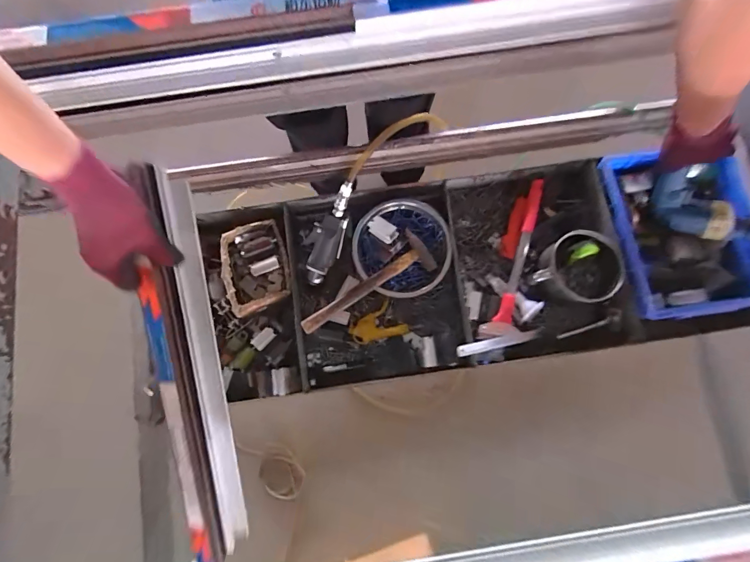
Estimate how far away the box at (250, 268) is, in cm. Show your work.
Opposite edges: (240, 226), (263, 310)
Actual span across the view: about 18.3 cm
Span in pixels = sqrt((263 - 240)^2 + (310 - 226)^2) = 87 px
Focal length: about 370 px
Distance = focal length * actual span / span in pixels = 370 * 18.3 / 87 = 77.8 cm
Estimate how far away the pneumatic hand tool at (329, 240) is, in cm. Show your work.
Opposite edges: (346, 181), (315, 285)
Actual span across the view: about 21.7 cm
Span in pixels = sqrt((346 - 315)^2 + (285 - 181)^2) = 109 px
Distance = focal length * actual span / span in pixels = 370 * 21.7 / 109 = 73.7 cm
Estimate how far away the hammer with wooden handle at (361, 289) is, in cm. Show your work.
Opposite edges: (307, 334), (417, 236)
Actual span across the view: about 30.3 cm
Span in pixels = sqrt((417 - 307)^2 + (334 - 236)^2) = 147 px
Distance = focal length * actual span / span in pixels = 370 * 30.3 / 147 = 76.3 cm
